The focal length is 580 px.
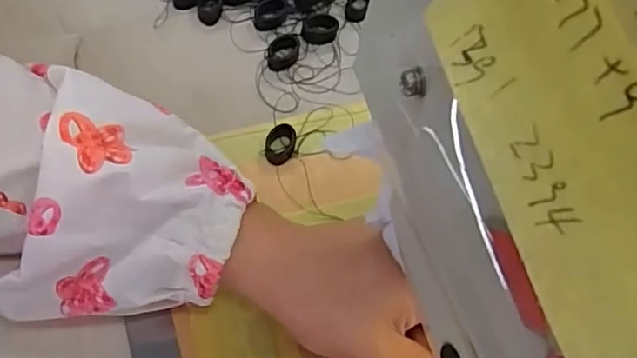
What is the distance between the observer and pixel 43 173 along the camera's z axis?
8.51 inches

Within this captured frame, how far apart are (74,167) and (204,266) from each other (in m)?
0.063

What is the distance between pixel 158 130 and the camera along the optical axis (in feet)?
0.823

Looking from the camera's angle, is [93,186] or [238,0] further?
[238,0]

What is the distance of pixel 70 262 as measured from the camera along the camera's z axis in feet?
0.775

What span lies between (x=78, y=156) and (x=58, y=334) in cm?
10.0

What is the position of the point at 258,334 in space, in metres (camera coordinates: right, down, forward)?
(-0.028, 0.073, 0.265)

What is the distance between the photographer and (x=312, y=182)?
0.311 metres

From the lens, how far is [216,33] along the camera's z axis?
346 millimetres

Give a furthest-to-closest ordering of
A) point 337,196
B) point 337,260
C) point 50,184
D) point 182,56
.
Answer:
point 182,56 → point 337,196 → point 337,260 → point 50,184

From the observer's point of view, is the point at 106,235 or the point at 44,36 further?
the point at 44,36

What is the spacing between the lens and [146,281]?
0.232 meters

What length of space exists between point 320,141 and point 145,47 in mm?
115

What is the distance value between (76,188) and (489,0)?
0.176 meters

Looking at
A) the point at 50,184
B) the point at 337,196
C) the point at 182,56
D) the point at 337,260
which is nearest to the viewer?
the point at 50,184

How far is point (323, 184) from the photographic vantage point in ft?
1.021

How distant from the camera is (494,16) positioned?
0.087 m

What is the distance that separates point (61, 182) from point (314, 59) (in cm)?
17.4

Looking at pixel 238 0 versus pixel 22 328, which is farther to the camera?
pixel 238 0

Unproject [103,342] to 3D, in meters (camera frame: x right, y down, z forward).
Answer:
(-0.104, 0.079, 0.267)

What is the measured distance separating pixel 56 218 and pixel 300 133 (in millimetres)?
143

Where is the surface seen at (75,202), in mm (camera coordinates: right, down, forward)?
(-94, 9, 218)

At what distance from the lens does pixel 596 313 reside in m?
0.074
